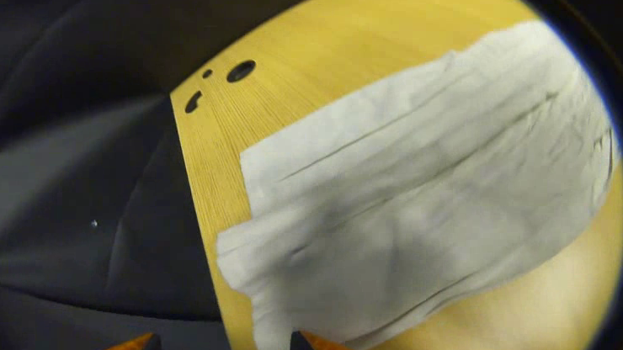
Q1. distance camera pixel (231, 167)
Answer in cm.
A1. Around 27.3 centimetres

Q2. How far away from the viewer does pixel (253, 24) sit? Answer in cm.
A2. Around 46.0 centimetres

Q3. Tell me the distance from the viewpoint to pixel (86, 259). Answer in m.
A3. Around 0.324 metres

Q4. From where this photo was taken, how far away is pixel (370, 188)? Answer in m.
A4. Around 0.196 metres

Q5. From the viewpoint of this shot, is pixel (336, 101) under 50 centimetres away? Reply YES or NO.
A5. YES

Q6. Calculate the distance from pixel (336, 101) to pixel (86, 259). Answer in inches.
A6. Around 19.1 inches

